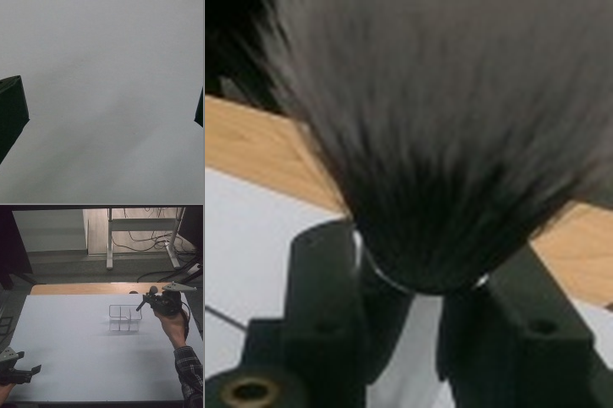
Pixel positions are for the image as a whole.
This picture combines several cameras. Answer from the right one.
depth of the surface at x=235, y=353 Its depth is about 22.6 cm.
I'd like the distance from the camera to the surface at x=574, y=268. It's 41.2 cm away.
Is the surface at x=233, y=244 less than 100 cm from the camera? yep
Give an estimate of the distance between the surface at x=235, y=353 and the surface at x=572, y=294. approx 22.3 cm
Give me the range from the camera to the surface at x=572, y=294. I'd say 39.7 cm.
